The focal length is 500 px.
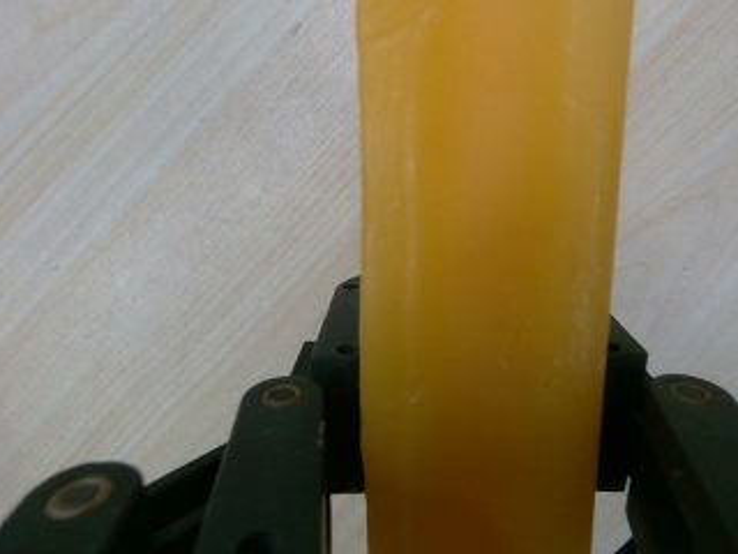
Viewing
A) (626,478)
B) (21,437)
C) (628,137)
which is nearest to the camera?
(626,478)

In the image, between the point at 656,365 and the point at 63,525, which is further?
the point at 656,365

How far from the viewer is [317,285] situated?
161mm

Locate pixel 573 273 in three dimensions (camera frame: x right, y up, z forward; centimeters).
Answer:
(2.6, 0.0, 6.1)

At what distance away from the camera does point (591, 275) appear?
62mm

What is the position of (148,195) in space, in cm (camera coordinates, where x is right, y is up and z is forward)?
(-6.8, 2.5, 16.2)

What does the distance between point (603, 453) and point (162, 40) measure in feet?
0.533

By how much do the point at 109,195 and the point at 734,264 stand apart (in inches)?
7.90

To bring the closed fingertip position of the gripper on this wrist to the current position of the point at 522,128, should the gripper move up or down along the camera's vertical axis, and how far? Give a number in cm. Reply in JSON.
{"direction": "up", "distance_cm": 2.5}

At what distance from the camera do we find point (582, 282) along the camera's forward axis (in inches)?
2.42

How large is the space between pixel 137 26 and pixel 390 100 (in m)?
0.133

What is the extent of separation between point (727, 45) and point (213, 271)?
0.580ft

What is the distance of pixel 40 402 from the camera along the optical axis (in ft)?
0.560

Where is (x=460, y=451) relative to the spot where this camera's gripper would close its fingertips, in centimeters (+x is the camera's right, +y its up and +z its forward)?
(-0.8, -1.6, -4.6)

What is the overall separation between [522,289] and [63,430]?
16.8 cm

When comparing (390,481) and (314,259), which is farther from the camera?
(314,259)

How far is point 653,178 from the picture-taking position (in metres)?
0.151

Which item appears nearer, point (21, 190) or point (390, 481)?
point (390, 481)

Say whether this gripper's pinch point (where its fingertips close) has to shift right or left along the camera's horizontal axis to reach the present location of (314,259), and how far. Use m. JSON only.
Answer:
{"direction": "left", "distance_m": 0.037}

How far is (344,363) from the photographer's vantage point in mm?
82

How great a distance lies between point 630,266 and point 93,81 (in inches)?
6.97

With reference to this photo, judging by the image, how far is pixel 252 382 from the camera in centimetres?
16.6

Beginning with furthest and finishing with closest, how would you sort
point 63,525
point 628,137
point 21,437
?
point 21,437, point 628,137, point 63,525

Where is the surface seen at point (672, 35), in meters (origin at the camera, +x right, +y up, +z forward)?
(0.095, 0.075, 0.147)

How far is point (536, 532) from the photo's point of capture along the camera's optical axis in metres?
0.068

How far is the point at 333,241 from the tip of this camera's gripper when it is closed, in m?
0.060

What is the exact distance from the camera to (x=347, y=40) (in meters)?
0.154
